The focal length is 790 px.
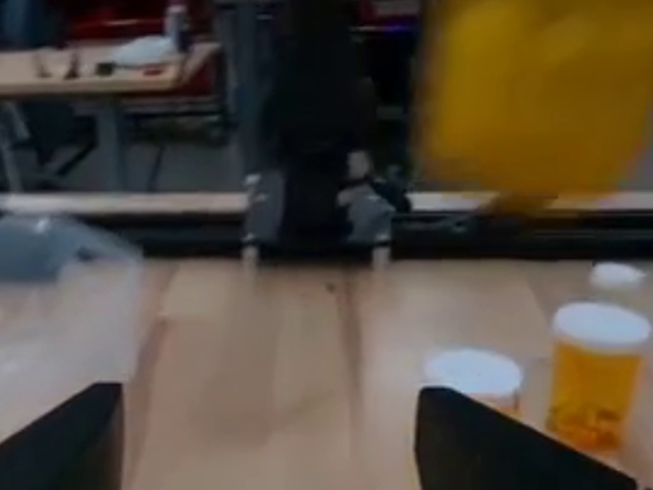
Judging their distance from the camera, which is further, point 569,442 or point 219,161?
point 219,161

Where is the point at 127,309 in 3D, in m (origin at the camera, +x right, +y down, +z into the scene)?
(-0.123, 0.040, 0.473)

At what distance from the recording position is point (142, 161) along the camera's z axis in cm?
351.6

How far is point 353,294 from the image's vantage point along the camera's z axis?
61.6 centimetres

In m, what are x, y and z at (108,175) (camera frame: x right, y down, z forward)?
(-0.742, -0.235, 2.609)

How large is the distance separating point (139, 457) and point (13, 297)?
0.825 ft

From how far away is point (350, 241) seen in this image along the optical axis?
675 mm

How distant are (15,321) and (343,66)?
1.019ft

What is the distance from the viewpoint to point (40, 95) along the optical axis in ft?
6.681

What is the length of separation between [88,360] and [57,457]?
1.305 ft

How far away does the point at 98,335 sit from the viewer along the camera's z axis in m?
0.457

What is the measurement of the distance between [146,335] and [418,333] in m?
0.191

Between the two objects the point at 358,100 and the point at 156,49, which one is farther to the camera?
the point at 156,49

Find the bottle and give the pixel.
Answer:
(574,8)

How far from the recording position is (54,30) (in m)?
3.284

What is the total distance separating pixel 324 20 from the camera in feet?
1.906

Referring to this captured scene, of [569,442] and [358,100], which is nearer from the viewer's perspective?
[569,442]

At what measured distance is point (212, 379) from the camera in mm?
491
